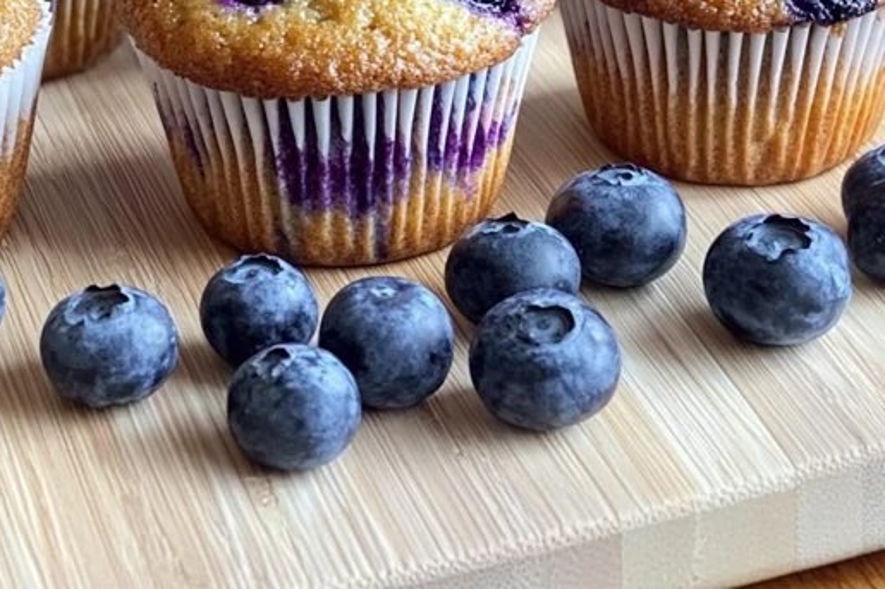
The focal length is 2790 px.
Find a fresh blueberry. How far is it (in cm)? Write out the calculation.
Location: (543, 359)
Opposite edges: (469, 358), (621, 363)
Span in pixels = √((621 - 469)² + (363 - 358)²) = 152 px
Physical span ≈ 2.2 cm
Depth = focal length · physical span / span in pixels = 2790 · 2.2 / 152 = 40.4 cm
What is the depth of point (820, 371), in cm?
41.7
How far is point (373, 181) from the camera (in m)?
0.447
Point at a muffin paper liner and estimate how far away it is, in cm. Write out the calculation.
Location: (344, 162)
Opposite edges: (176, 169), (509, 155)
Span in pixels = √((509 - 176)² + (169 - 155)²) = 333 px
Physical span ≈ 5.4 cm
Depth = focal length · physical span / span in pixels = 2790 · 5.4 / 333 = 45.2 cm
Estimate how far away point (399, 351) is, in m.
0.408
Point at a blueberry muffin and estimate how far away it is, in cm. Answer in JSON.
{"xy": [335, 64], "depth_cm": 43.8}
